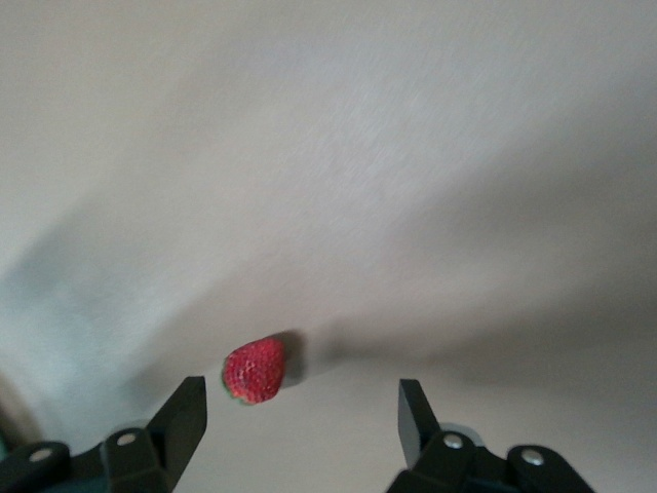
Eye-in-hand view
Sideways distance, fingertips to the red strawberry in inches? No need to be exact. Just the number. Positive means right.
=> -1
How far does the red strawberry lie from the point of view of this shot in inches? No need to be exact. Just the number.
=> 7
